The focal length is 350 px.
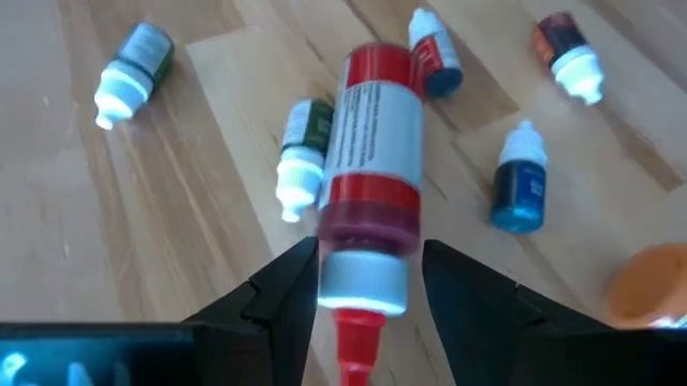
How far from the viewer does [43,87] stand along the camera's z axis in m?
0.155

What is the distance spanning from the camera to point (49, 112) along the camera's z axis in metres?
0.149

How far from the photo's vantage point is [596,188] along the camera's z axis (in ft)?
0.498

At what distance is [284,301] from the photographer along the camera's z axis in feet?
0.214

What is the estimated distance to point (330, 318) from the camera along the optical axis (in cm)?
12.2

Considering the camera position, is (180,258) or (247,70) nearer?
(180,258)

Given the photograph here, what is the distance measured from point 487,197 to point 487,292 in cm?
8.4

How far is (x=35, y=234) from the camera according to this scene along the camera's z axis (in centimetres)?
12.7

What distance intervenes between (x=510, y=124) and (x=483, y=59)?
0.042 meters

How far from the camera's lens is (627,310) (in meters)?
0.114

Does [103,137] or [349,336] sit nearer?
[349,336]

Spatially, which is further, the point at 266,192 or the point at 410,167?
the point at 266,192

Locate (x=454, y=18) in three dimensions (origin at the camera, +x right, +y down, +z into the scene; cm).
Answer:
(6.1, -9.9, 19.3)

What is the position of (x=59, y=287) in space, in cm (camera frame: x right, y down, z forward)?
(-9.9, 3.2, 12.0)

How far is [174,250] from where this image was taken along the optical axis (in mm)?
128

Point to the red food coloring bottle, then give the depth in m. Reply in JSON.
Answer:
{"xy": [373, 140], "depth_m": 0.111}

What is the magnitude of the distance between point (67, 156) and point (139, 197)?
38 mm

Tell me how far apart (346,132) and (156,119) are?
9.1cm
